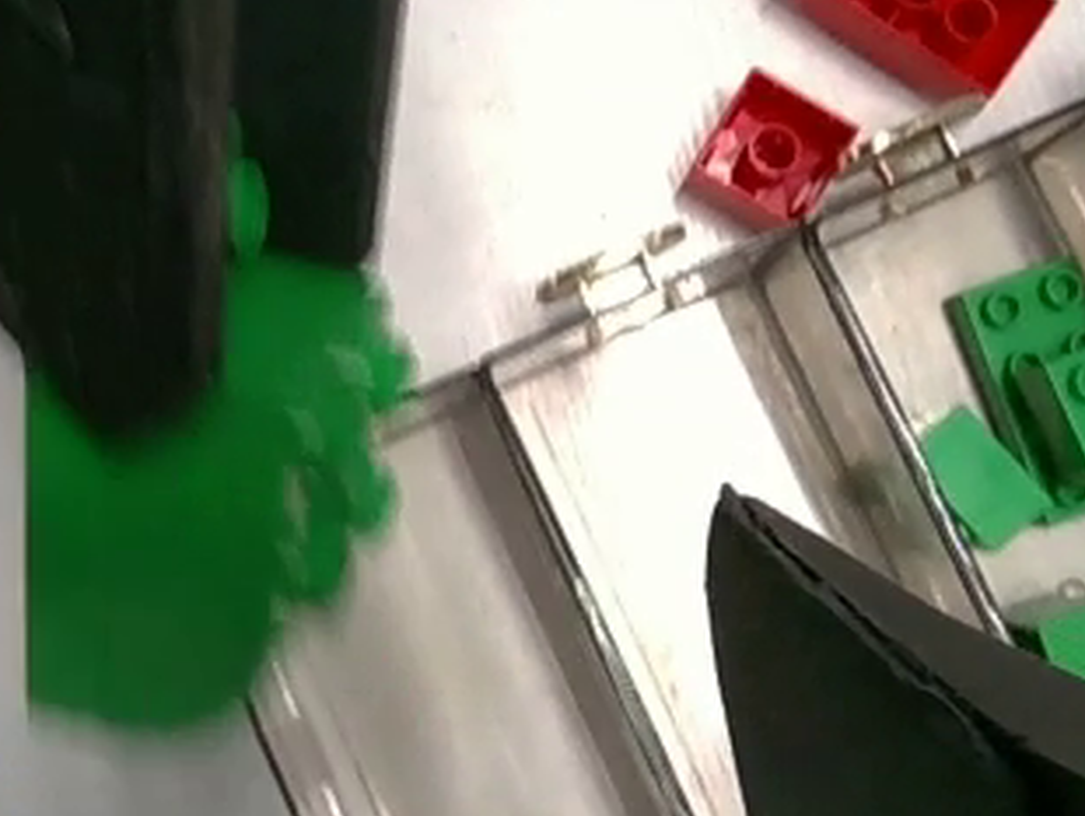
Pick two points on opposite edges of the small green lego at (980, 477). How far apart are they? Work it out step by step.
Real span ≈ 3.2 cm
Endpoints: (938, 421), (1019, 530)
Apparent span = √((1019 - 938)² + (530 - 421)²) = 136 px
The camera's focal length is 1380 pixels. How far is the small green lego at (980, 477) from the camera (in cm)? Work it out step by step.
Distance = focal length · real span / apparent span = 1380 · 3.2 / 136 = 32.5 cm
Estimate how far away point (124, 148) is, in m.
0.112
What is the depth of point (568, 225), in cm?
37.1
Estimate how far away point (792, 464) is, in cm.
36.1
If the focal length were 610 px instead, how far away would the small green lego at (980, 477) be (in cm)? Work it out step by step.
Distance = focal length · real span / apparent span = 610 · 3.2 / 136 = 14.4 cm
